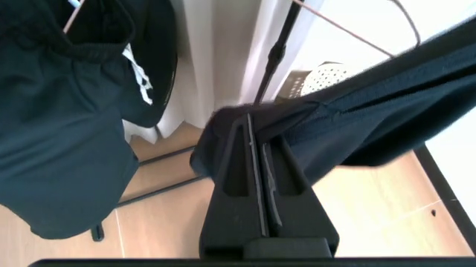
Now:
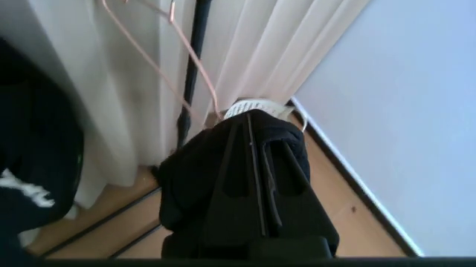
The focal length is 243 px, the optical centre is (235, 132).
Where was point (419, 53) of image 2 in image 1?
out of view
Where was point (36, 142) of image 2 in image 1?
[145, 46]
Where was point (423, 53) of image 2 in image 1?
out of view
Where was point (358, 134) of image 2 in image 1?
[467, 126]
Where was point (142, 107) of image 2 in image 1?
[233, 43]
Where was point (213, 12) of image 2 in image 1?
out of view
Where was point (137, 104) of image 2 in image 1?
[229, 40]
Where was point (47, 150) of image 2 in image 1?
[152, 57]
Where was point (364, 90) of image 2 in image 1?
out of view
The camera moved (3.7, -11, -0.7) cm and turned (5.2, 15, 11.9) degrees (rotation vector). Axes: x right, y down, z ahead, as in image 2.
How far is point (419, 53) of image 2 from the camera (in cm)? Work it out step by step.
Match in image 1: out of view, so can't triangulate
Depth ≈ 96.1 cm
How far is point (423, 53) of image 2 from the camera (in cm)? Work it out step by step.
Match in image 1: out of view, so can't triangulate
Depth ≈ 95.0 cm
